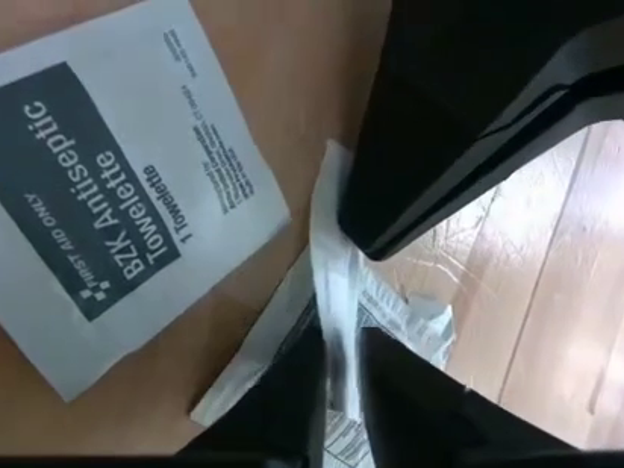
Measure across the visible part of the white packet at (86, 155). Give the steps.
Physical size ≈ 5.0 cm
Edges: (6, 51), (198, 299)
Size in the image = √((198 - 6)² + (299 - 51)²) = 314 px
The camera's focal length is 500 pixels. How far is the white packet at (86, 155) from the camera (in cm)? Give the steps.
Distance = focal length × physical size / size in the image = 500 × 5.0 / 314 = 8.0 cm
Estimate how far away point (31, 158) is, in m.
0.075
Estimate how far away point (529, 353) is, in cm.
18.1
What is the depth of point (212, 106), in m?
0.093
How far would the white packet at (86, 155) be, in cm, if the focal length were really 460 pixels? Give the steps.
Distance = focal length × physical size / size in the image = 460 × 5.0 / 314 = 7.3 cm
